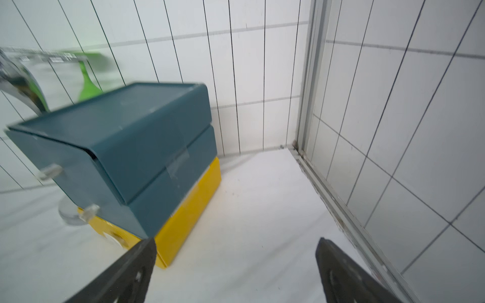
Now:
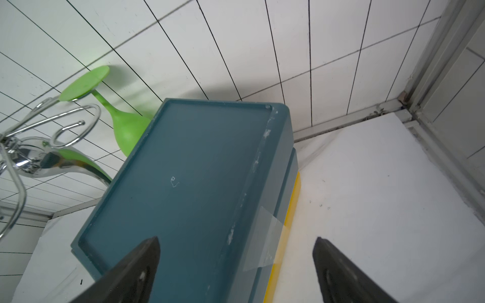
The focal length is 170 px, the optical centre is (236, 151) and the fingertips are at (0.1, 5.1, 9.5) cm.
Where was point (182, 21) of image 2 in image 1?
[161, 48]
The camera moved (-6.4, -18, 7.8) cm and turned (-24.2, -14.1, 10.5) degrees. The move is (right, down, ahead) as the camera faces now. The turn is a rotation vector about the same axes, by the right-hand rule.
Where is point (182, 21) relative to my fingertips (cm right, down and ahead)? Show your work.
Match in image 1: (161, 48)
Lens distortion: small, but non-square pixels can throw off triangulation
Depth: about 22.6 cm
Right of the camera: about -7.3 cm
Down from the camera: about -16.2 cm
From the fingertips = (right, down, depth) - fingertips = (-7.3, -16.2, 22.6) - (0.1, 5.1, 9.5) = (-7.4, -21.3, 13.1) cm
Between the fingers? no
